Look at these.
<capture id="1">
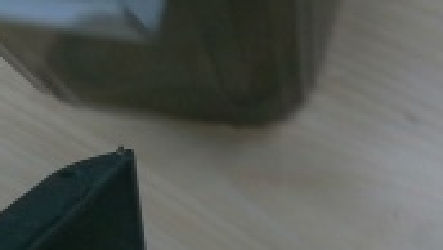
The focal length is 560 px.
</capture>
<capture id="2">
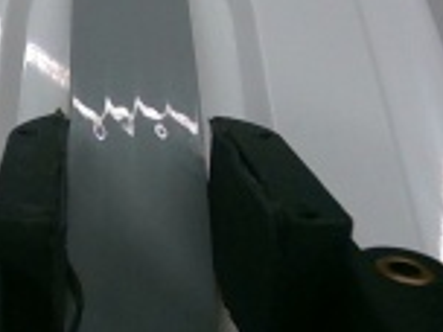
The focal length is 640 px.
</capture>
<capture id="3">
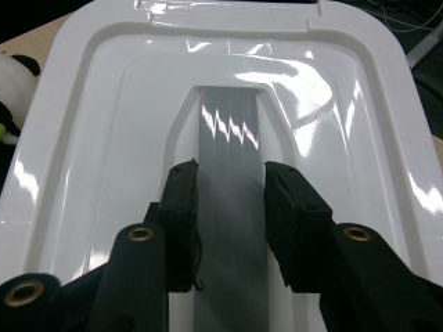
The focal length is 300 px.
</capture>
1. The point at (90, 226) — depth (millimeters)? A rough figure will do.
Approximately 112 millimeters.
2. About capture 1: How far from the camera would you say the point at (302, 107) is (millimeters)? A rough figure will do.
Somewhere near 230 millimeters.
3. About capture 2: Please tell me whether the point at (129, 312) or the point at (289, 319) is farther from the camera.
It would be the point at (129, 312).
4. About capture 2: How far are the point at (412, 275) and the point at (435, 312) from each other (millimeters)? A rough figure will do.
Somewhere around 7 millimeters.
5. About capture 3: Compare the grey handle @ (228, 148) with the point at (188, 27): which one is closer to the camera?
Going with the grey handle @ (228, 148).
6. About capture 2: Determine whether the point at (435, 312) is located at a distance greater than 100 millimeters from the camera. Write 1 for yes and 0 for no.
0
